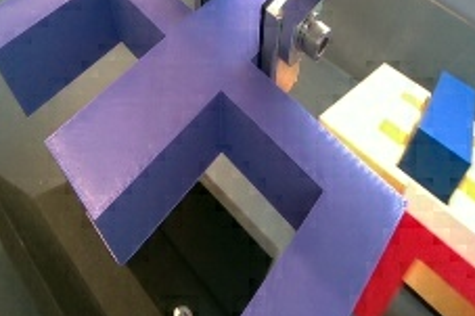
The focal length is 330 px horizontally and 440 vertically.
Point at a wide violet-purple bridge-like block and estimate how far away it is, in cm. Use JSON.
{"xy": [195, 93], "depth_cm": 12.0}
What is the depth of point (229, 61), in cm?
12.7
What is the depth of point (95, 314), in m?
0.145
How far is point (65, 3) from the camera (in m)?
0.145
